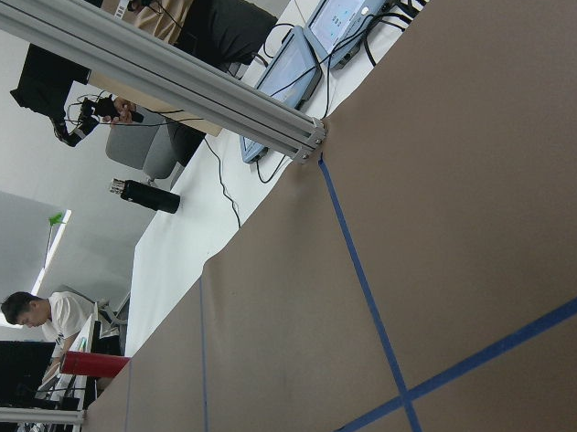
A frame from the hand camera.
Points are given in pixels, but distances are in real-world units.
d(point [273, 205], point [411, 401])	15 inches.
Euclidean point [518, 149]–point [281, 403]	16 inches.
depth at point [411, 401]	15 inches.
